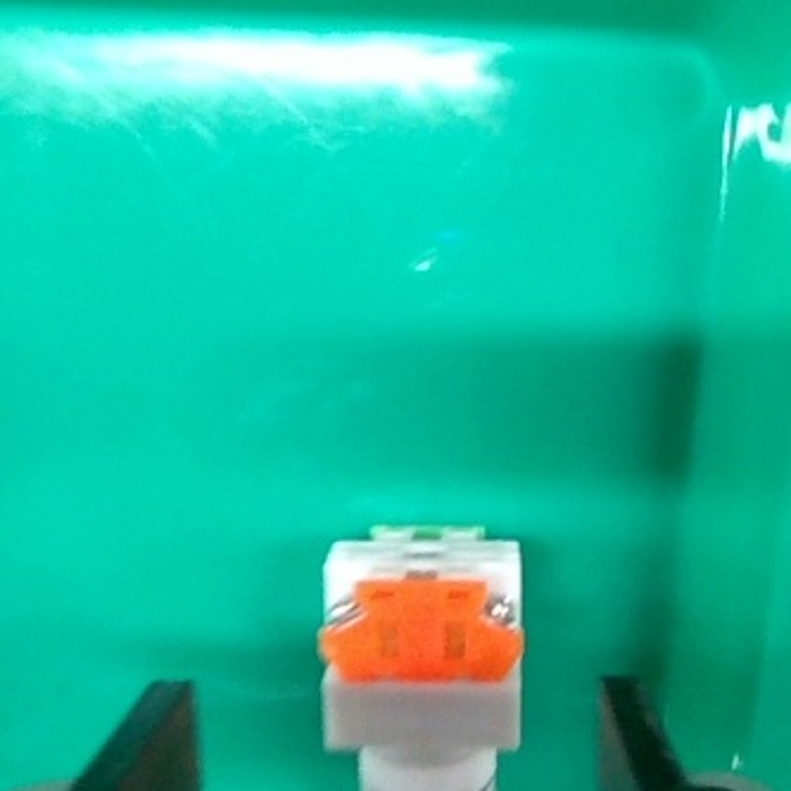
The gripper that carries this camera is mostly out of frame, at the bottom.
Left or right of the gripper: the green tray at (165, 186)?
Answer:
left
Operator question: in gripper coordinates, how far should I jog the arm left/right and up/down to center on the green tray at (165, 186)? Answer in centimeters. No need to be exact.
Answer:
left by 5 / up by 10
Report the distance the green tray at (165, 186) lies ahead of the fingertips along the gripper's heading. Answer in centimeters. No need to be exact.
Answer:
2
